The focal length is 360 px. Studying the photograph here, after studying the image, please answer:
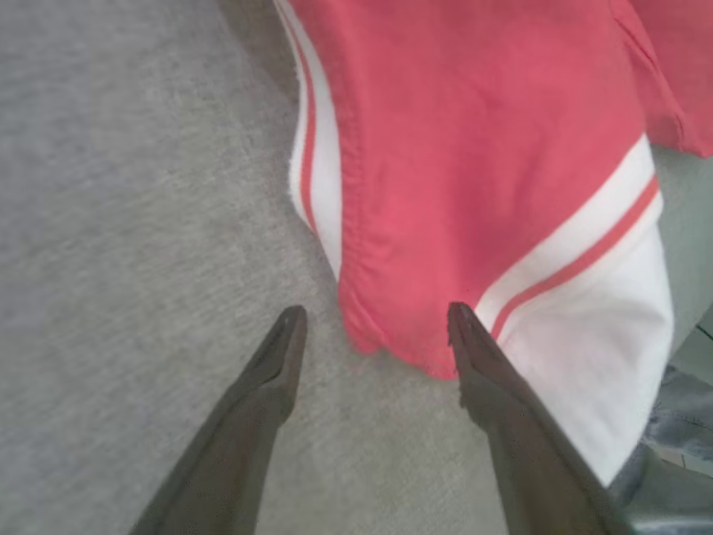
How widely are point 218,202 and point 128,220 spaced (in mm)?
21

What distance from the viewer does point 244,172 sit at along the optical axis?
3.99 inches

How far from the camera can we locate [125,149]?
0.09m

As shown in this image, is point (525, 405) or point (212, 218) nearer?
point (525, 405)

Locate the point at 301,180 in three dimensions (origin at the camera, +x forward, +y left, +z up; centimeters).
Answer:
(10.1, 1.5, 2.3)

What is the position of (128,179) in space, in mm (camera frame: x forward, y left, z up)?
(90, 55, 21)

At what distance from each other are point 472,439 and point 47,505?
142mm

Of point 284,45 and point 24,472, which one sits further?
point 284,45

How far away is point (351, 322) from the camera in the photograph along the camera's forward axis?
111 mm

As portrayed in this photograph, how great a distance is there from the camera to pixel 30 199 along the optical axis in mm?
82

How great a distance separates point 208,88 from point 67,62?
30mm

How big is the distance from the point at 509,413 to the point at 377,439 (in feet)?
0.23

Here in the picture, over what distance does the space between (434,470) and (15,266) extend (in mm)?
148

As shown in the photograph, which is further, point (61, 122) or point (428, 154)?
point (428, 154)

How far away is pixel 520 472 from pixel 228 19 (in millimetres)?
126

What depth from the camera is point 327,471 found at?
0.12 meters

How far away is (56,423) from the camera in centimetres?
8.5

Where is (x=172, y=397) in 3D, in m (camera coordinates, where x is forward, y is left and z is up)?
(0.096, 0.048, -0.034)

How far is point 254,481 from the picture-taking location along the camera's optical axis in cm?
6.6

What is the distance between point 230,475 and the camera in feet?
0.20

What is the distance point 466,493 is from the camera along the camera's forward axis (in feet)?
0.50
